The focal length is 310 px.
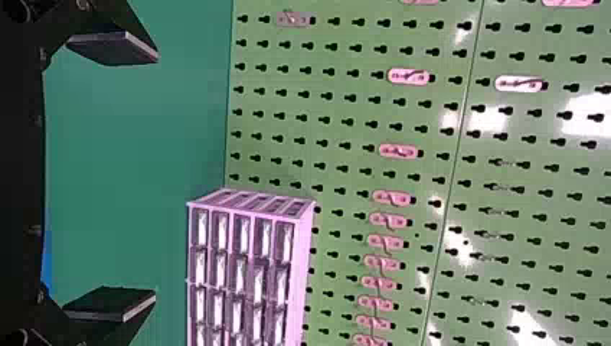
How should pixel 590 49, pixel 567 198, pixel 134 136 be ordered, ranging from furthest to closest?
pixel 567 198 > pixel 590 49 > pixel 134 136

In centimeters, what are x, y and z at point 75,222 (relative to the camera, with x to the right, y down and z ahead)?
(-27.4, 5.7, 36.9)

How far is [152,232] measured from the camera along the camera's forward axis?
50.6cm

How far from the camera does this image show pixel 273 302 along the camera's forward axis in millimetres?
561

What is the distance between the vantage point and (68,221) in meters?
0.36

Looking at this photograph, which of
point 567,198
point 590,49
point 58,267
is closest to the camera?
point 58,267

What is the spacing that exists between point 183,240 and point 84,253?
0.707 ft

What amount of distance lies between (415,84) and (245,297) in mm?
530

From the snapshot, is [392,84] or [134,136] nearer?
[134,136]

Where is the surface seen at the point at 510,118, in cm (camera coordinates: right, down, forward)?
(39.5, -10.8, 59.1)

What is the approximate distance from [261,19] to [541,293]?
822mm

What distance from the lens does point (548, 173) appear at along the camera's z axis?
59.2 centimetres

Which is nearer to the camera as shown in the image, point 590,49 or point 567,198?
point 590,49

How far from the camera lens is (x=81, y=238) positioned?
14.98 inches

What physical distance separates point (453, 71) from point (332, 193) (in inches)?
13.53

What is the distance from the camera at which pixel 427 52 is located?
2.073 feet

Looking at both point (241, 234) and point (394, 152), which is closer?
point (241, 234)

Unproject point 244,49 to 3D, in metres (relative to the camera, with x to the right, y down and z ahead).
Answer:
(-0.132, -0.273, 0.675)

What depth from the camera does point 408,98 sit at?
0.62 m

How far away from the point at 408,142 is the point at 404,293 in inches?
13.19

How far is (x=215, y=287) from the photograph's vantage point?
1.964ft

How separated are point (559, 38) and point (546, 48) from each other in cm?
2.5

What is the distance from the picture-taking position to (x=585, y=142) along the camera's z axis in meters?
0.60
